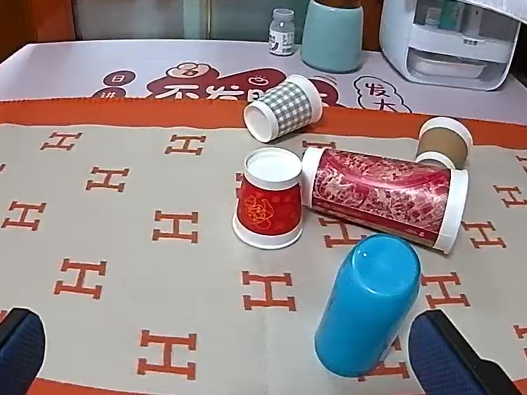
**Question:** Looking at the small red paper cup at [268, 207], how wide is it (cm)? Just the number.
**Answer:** 5.9

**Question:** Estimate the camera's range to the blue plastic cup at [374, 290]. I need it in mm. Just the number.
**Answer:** 261

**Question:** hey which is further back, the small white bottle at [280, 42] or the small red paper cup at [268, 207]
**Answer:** small white bottle

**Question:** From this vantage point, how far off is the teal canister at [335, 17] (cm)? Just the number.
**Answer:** 68.9

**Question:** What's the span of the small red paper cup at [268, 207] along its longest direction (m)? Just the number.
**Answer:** 0.098

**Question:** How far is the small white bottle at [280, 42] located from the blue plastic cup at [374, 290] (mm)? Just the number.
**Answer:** 636

